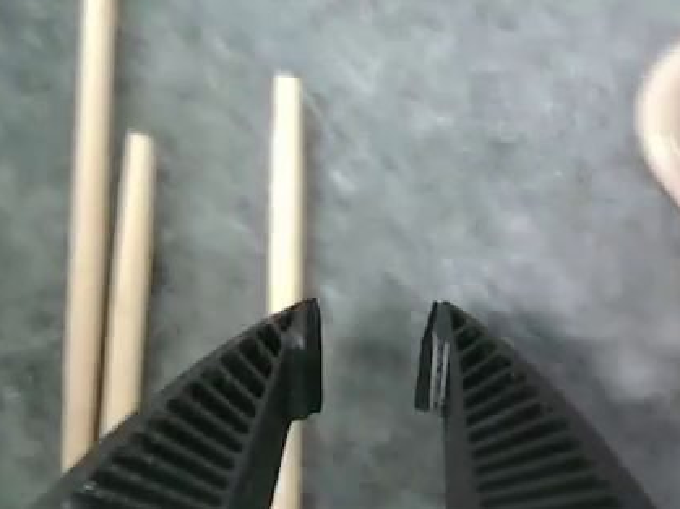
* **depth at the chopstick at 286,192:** 14 cm
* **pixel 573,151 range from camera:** 14 cm
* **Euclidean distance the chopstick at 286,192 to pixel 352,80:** 3 cm
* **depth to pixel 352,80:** 15 cm
